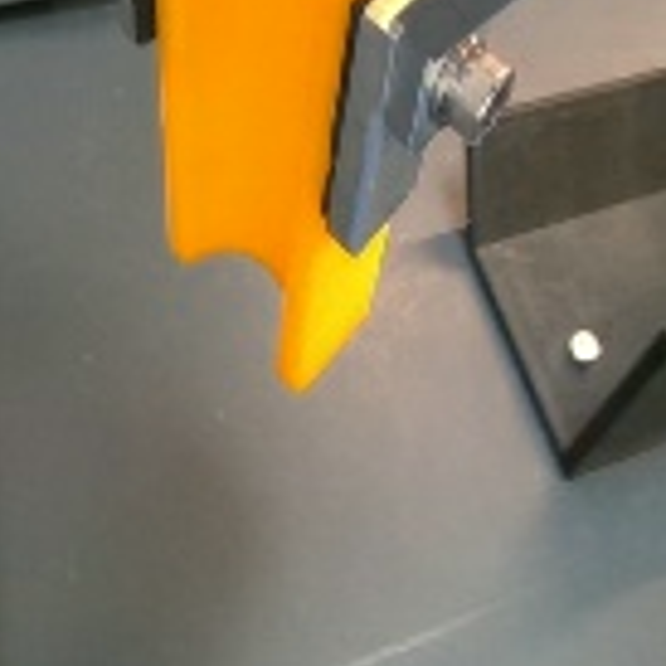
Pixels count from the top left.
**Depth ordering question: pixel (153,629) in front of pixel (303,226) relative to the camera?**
No

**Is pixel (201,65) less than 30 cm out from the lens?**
Yes

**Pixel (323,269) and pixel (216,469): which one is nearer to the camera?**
pixel (323,269)

